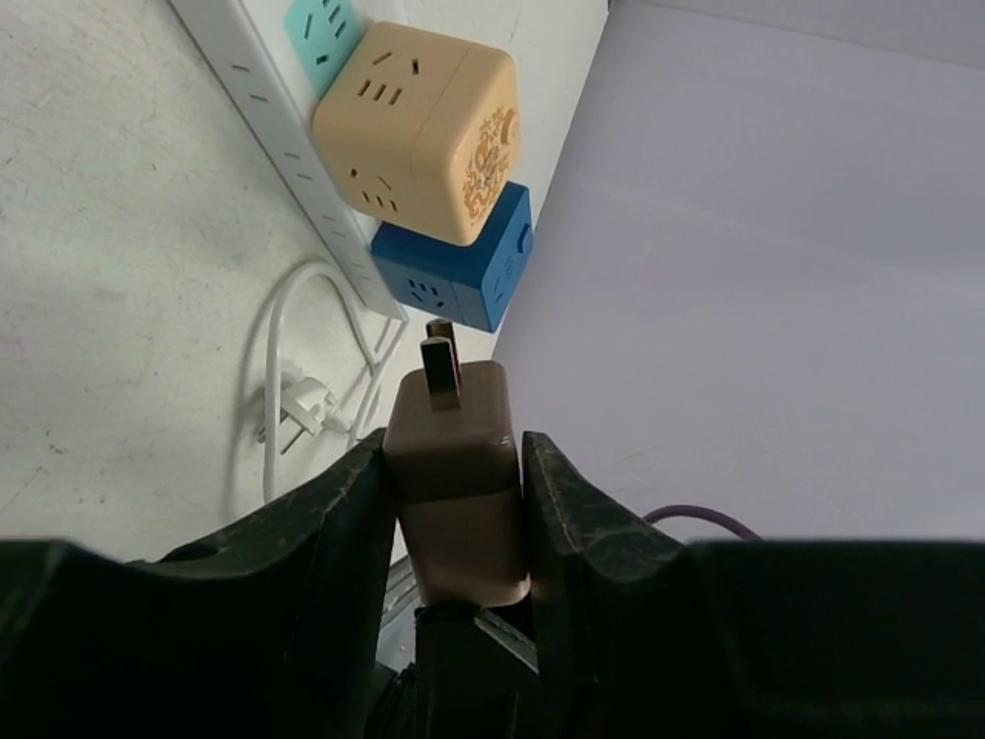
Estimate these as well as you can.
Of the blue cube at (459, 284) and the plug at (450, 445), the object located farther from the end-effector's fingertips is the blue cube.
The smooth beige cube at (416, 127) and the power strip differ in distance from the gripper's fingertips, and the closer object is the smooth beige cube.
